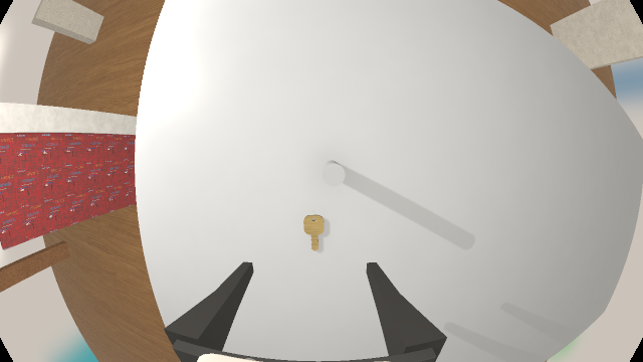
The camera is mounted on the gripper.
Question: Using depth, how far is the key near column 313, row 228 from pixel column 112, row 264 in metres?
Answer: Around 2.395 metres.

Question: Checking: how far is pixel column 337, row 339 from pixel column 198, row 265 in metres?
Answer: Around 0.227 metres.

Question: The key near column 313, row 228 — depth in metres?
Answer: Around 0.246 metres.

